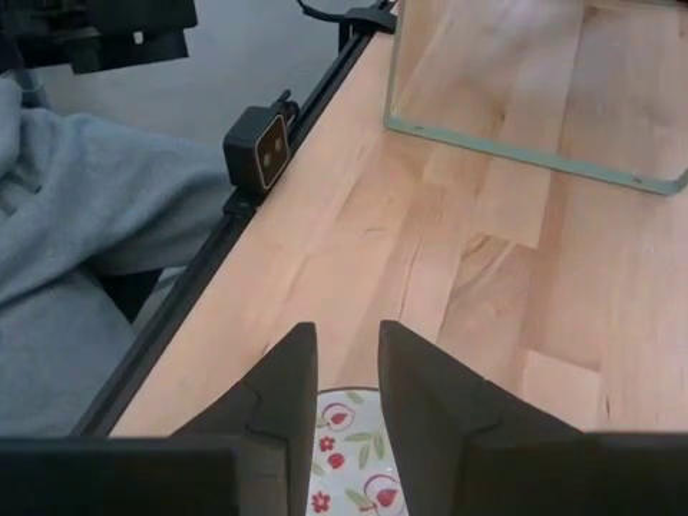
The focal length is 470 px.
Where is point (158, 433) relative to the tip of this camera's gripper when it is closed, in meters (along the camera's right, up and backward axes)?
(-0.105, -0.079, -0.141)

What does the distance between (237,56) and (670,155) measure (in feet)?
6.46

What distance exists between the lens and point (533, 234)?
1.126ft

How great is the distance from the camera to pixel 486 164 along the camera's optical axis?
1.264ft

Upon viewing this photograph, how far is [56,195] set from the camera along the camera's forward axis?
55.1cm

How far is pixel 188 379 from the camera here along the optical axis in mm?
269

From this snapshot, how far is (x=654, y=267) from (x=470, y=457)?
0.33m

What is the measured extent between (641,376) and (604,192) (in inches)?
5.88

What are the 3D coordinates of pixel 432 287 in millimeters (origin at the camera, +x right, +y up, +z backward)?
(57, -20, -314)

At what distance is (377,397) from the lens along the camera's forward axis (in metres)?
0.27

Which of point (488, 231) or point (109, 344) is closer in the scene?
point (488, 231)

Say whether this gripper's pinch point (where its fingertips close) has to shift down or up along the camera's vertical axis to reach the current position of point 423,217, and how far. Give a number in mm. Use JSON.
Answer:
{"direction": "up", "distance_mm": 50}

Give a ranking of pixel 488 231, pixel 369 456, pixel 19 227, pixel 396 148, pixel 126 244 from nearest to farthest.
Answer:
pixel 369 456, pixel 488 231, pixel 396 148, pixel 19 227, pixel 126 244

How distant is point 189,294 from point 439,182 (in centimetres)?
20.7

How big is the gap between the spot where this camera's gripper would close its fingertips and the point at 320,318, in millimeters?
189

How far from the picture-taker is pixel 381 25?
50.5 cm

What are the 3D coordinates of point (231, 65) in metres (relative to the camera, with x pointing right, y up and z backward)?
(-0.492, 0.839, -1.996)

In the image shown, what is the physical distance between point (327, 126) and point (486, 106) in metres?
0.14

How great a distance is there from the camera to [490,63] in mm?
473

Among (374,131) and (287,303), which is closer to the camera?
(287,303)

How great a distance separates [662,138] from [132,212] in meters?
0.58

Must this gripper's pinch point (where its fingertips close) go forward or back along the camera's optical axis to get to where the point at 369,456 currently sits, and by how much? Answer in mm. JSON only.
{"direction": "forward", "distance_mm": 139}

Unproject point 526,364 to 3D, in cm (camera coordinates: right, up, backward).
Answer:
(10.7, -6.3, -28.4)

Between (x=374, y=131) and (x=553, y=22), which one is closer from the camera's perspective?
(x=374, y=131)

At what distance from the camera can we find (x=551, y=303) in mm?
309

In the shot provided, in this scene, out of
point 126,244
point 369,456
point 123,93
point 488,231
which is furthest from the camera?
point 123,93

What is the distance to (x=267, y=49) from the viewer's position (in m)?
2.07
